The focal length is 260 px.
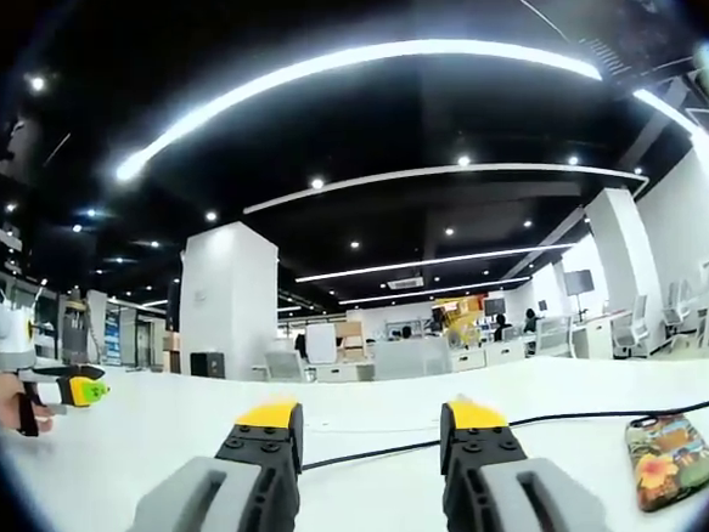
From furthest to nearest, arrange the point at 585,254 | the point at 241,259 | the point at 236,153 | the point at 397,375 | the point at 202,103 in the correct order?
the point at 585,254, the point at 241,259, the point at 236,153, the point at 202,103, the point at 397,375

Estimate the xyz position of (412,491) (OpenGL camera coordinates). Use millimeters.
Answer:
(52, -213, -168)

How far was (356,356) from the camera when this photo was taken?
3.010m

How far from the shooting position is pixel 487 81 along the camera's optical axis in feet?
5.371

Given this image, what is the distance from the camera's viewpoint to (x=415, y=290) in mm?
5359

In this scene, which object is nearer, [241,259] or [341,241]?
[241,259]

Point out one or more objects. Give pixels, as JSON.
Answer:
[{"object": "cable", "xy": [586, 414]}, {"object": "floral case", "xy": [673, 446]}]

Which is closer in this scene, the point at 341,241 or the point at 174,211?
the point at 174,211

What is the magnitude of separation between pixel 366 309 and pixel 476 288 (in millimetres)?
2617

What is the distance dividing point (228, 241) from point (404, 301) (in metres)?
3.788

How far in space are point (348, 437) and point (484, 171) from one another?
11.164 ft

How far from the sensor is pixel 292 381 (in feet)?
7.550

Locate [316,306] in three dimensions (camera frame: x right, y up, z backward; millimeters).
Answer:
(-800, -856, -5343)

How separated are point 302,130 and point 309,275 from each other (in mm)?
3563

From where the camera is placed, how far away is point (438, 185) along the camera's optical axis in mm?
3183

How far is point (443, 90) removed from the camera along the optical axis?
1.825 metres

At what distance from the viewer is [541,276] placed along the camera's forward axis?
5185 mm

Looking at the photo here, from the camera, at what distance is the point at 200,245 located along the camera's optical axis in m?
3.047
